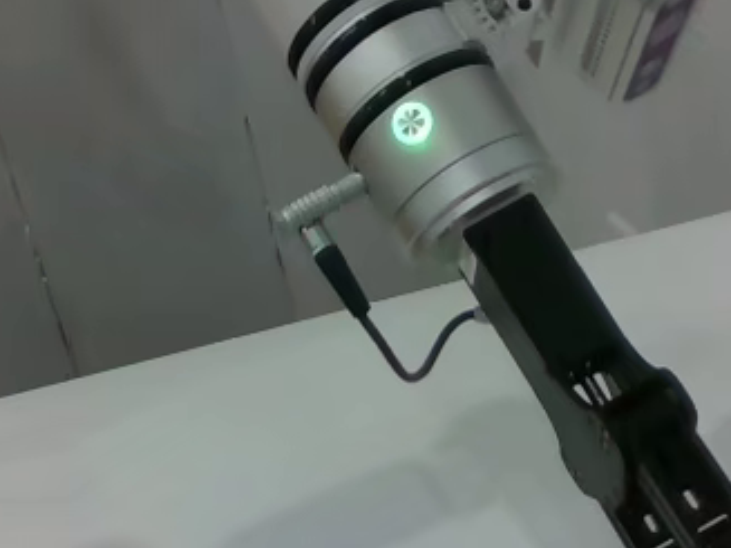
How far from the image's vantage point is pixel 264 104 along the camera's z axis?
2154 millimetres

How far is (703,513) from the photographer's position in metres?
0.40

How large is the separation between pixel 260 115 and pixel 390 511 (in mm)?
1611

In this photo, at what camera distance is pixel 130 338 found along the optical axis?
7.629 ft

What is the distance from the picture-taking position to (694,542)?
15.64 inches

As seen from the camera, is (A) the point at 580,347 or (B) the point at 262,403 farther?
(B) the point at 262,403

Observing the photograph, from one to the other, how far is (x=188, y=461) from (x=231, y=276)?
161.6 cm

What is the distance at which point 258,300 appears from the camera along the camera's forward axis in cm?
230.3

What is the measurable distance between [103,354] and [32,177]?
33.4 cm

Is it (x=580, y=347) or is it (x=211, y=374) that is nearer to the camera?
(x=580, y=347)

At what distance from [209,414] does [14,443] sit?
0.11 m

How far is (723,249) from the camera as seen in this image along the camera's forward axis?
823 mm

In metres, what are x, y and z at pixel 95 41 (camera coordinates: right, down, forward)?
(-0.412, -0.353, 2.108)

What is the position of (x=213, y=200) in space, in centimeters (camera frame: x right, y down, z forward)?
(-24.8, -12.0, 222.6)

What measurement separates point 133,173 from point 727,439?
66.61 inches

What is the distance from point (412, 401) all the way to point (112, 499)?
160 mm

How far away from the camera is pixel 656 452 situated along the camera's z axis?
1.331ft

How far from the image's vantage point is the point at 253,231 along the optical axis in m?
2.25

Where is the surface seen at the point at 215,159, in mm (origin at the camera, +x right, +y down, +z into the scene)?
(-241, -183, 2199)

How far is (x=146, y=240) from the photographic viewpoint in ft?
7.39
